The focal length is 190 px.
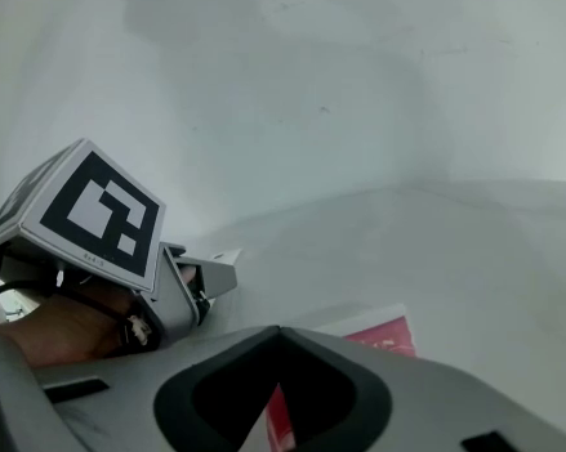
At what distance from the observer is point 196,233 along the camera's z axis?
0.349 m

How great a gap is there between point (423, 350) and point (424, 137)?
0.262 m

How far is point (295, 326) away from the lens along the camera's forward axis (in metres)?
0.147

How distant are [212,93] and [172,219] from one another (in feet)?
0.768

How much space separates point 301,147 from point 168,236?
307 mm

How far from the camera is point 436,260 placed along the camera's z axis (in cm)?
13.9

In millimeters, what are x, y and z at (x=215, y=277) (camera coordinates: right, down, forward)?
(-55, 43, 152)

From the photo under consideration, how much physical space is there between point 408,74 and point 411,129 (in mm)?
73

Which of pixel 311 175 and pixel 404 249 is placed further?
pixel 311 175

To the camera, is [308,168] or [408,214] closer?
[408,214]

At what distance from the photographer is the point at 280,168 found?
10.75 inches

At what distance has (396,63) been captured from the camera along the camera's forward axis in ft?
0.597

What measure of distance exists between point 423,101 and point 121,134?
0.468 metres

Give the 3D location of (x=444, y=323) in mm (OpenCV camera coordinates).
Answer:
(109, 66, 101)

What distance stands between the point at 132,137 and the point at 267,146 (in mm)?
236

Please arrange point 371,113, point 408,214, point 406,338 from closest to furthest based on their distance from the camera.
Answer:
point 406,338, point 408,214, point 371,113

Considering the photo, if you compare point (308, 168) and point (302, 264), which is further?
point (308, 168)

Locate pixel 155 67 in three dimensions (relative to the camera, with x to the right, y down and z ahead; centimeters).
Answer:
(-18.3, -23.1, 20.2)

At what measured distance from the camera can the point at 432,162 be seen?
0.236 meters

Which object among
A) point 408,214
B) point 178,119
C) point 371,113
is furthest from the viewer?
point 178,119

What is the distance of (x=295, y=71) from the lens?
0.204 metres

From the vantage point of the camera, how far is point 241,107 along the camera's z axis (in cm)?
23.4

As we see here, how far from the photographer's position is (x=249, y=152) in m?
0.266
